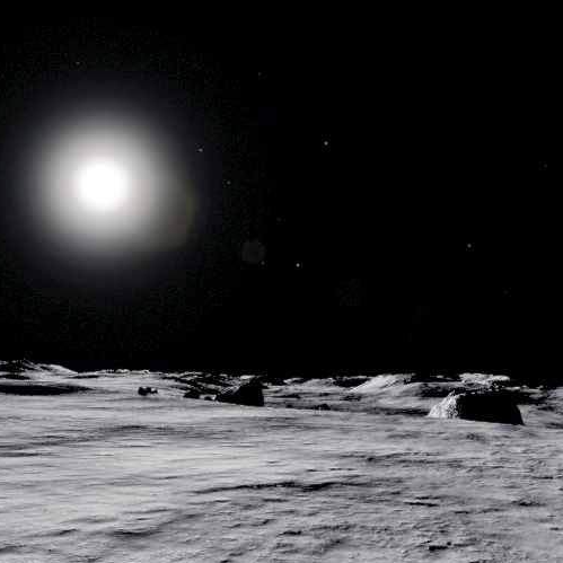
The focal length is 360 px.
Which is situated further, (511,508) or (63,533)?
(511,508)

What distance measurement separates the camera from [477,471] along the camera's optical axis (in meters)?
18.5

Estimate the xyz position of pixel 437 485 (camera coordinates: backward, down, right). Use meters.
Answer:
(-14.87, 8.48, 6.45)

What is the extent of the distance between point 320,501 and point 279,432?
870 inches

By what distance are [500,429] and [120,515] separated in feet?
151

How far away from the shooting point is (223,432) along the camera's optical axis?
3144 cm

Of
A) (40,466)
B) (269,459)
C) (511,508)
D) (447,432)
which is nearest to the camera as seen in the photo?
(511,508)

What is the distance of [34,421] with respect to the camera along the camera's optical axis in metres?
33.4

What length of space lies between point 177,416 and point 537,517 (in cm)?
3861

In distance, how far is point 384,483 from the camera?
49.0ft

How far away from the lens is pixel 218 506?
36.5ft

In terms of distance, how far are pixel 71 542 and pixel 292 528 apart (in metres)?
5.01

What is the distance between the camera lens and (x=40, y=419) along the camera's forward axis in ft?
115

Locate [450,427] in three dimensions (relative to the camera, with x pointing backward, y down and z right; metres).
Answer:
(-43.57, 17.86, 20.66)

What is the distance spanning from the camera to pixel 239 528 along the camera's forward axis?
363 inches

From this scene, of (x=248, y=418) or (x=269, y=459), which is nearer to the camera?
(x=269, y=459)

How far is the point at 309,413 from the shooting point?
55.9 m

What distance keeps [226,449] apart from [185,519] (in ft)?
45.3

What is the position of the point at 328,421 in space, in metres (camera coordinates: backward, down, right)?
(-45.76, 17.81, 6.10)

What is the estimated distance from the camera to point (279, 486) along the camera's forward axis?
13.8 m

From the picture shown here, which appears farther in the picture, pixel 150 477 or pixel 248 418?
pixel 248 418

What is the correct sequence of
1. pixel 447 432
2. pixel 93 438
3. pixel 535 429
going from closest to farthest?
pixel 93 438, pixel 447 432, pixel 535 429

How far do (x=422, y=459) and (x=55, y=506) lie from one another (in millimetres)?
18713
